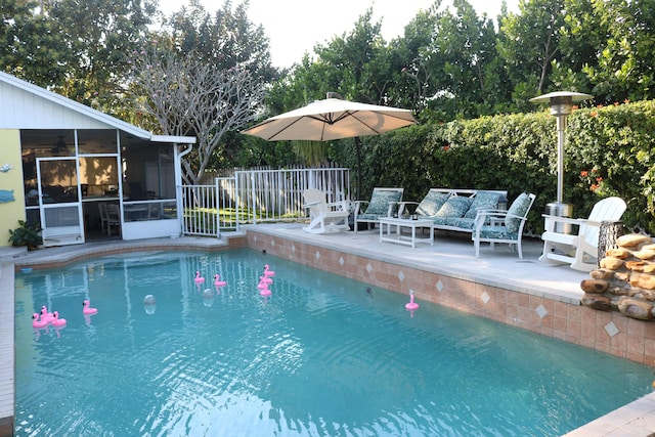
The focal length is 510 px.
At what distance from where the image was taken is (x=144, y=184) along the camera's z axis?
39.1 feet

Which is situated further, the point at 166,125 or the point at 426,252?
the point at 166,125

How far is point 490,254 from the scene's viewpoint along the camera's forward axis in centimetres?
704

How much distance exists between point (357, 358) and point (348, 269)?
324 centimetres

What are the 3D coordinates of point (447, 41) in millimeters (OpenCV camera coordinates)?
(2952, -4347, 12625)

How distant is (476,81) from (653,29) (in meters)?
4.17

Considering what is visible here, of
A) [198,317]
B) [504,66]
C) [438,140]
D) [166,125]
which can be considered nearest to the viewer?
[198,317]

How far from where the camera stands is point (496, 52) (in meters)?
12.5

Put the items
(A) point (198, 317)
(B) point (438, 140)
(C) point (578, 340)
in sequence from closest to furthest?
1. (C) point (578, 340)
2. (A) point (198, 317)
3. (B) point (438, 140)

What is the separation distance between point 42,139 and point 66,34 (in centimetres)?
879

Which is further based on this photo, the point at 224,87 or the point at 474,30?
the point at 224,87

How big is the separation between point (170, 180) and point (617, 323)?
10.2 m

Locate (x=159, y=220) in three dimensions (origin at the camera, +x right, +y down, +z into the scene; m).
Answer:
(-3.91, 0.05, 11.95)

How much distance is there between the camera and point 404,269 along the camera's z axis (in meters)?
6.66

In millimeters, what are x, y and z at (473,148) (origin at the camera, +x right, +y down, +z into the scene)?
(2497, -1192, 8805)

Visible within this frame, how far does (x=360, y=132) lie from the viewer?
993 centimetres

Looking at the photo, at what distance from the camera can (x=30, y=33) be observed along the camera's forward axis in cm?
1662

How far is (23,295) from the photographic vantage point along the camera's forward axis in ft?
24.2

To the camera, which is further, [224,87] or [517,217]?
[224,87]

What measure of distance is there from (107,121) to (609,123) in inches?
371

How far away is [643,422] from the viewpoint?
2.77m

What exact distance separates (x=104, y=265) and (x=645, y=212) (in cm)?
875

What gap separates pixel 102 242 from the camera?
37.0 ft
